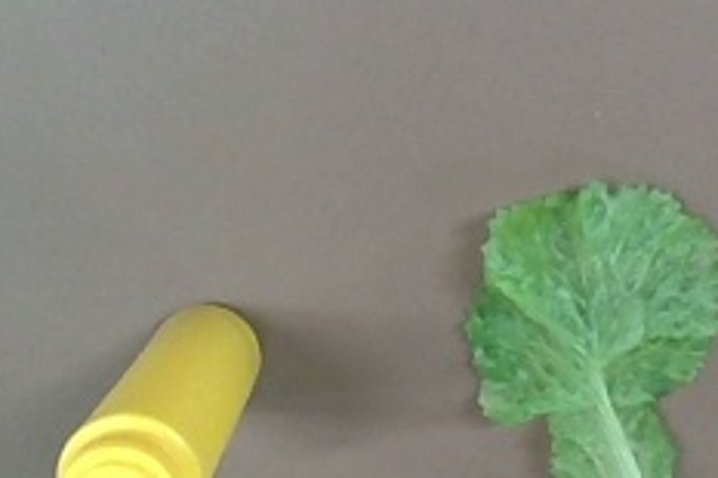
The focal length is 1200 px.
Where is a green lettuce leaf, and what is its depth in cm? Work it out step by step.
Pixel: (599, 316)
Edge pixels: (469, 343), (691, 379)
Span in pixels = sqrt((691 - 469)**2 + (379 - 343)**2) = 225 px
Real span ~ 10.1 cm
Distance = focal length * real span / span in pixels = 1200 * 10.1 / 225 = 53.9 cm
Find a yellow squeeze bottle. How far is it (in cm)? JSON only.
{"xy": [161, 424], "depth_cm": 39.3}
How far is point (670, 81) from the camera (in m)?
0.514
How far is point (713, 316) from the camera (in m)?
0.525
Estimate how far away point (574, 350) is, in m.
0.519
